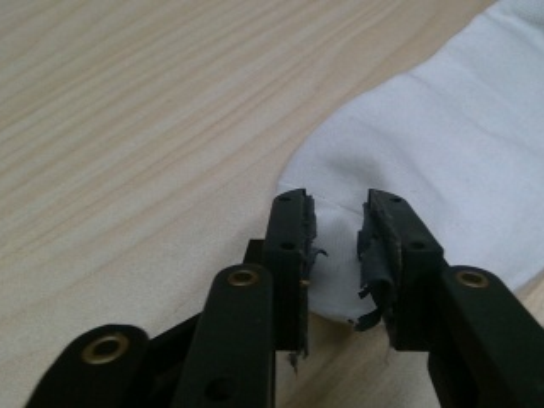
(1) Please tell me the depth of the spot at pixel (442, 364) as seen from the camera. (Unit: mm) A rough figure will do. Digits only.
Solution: 63
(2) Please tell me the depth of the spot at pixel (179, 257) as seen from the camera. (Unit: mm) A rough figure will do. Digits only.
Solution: 114
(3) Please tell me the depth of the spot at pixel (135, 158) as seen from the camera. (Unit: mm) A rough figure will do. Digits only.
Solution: 132
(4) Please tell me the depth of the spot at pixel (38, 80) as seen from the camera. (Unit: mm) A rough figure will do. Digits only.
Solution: 151
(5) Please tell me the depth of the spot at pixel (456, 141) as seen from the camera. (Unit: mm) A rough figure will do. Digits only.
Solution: 113
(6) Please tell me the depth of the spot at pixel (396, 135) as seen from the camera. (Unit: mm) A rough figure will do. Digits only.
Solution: 112
